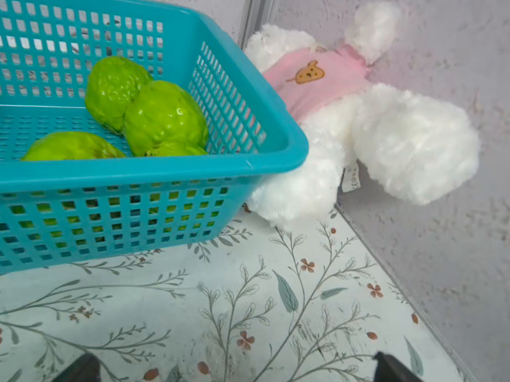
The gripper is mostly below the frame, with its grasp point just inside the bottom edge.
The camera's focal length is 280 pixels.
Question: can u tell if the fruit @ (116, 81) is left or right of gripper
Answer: left

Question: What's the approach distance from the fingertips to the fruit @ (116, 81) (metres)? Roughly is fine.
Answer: 0.25

